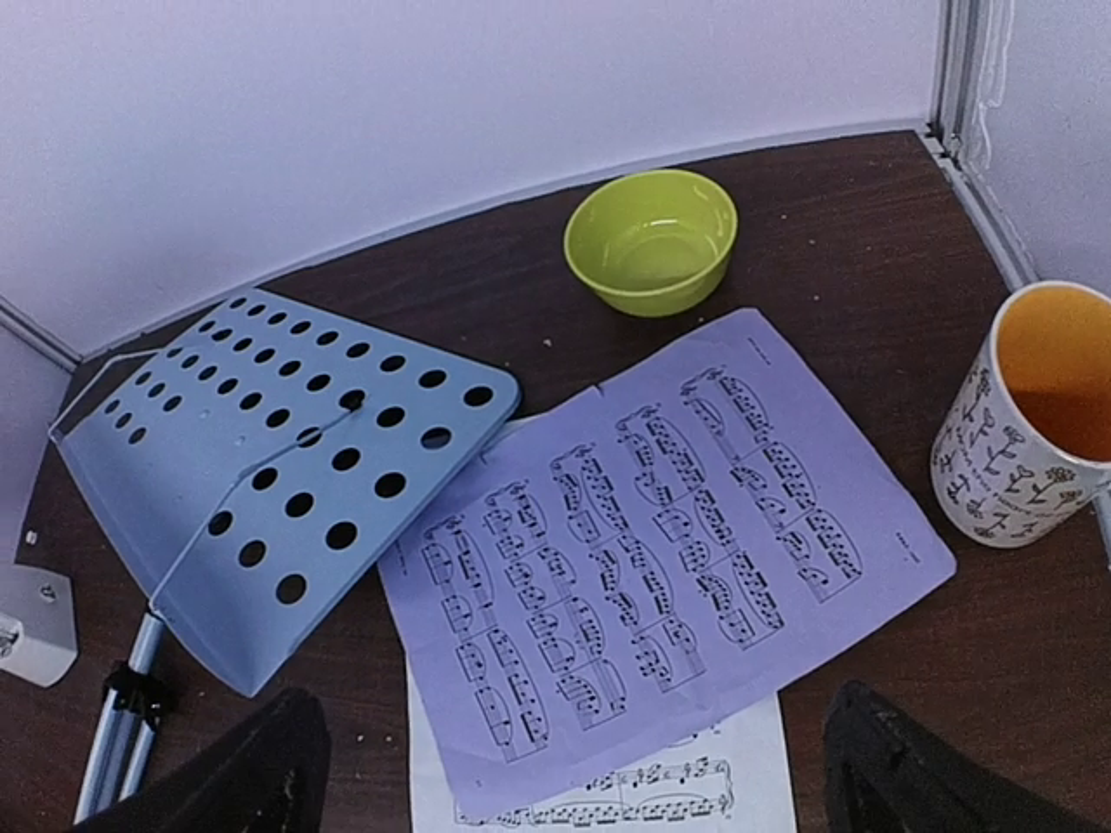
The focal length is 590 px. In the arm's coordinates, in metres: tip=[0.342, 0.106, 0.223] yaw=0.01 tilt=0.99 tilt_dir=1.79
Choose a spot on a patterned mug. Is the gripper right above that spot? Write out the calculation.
Patterned mug: at (1019, 459)
Spot straight below the gripper: (703, 725)
Error right in the image ~ 0.151 m
Error up in the image ~ 0.078 m
Image right, in the arm's axes = (cos(yaw), sin(yaw)) = (cos(0.01), sin(0.01)) = (1.000, 0.010)
Image up, in the arm's axes = (-sin(yaw), cos(yaw)) = (-0.010, 1.000)
Move = error right * image right + error up * image up = 0.151 * (1.000, 0.010) + 0.078 * (-0.010, 1.000) = (0.150, 0.080) m
New position = tip + move = (0.342, 0.106) + (0.150, 0.080) = (0.492, 0.186) m
Distance to move = sqrt(0.150**2 + 0.080**2) = 0.170 m
Lined up (within 0.02 m)? 0.170 >= 0.02, so no
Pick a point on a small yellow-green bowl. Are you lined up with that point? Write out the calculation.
Small yellow-green bowl: at (650, 238)
Spot straight below the gripper: (703, 725)
Error right in the image ~ 0.002 m
Error up in the image ~ 0.315 m
Image right, in the arm's axes = (cos(yaw), sin(yaw)) = (cos(0.01), sin(0.01)) = (1.000, 0.010)
Image up, in the arm's axes = (-sin(yaw), cos(yaw)) = (-0.010, 1.000)
Move = error right * image right + error up * image up = 0.002 * (1.000, 0.010) + 0.315 * (-0.010, 1.000) = (-0.001, 0.315) m
New position = tip + move = (0.342, 0.106) + (-0.001, 0.315) = (0.341, 0.421) m
Distance to move = sqrt((-0.001)**2 + 0.315**2) = 0.315 m
Lined up (within 0.02 m)? 0.315 >= 0.02, so no
